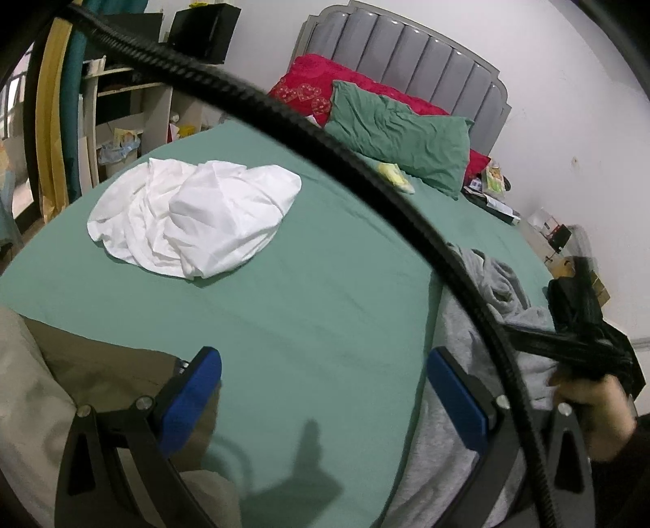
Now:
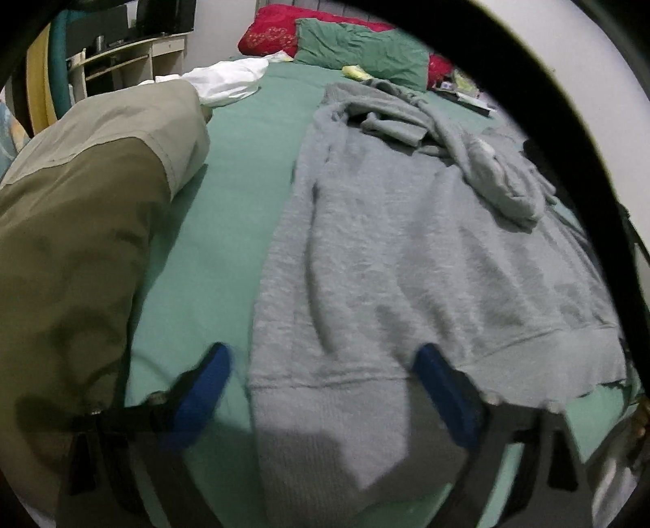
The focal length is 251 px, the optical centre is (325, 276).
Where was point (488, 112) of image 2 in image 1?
[512, 220]
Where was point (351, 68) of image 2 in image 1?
[389, 168]
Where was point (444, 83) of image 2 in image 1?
[473, 181]
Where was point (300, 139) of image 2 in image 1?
[342, 418]
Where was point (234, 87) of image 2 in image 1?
[249, 239]
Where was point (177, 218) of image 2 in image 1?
out of view
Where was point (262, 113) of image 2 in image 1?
[288, 321]
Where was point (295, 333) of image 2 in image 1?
out of view
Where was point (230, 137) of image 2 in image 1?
[248, 407]
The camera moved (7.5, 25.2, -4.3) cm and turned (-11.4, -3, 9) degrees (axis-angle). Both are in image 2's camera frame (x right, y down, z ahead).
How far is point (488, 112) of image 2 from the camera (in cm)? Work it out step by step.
In image 1: (512, 220)
Lens distortion: too large to triangulate
Depth: about 93.0 cm
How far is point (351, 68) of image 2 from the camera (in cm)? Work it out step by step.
In image 1: (389, 168)
Lens distortion: too large to triangulate
Depth: about 66.4 cm
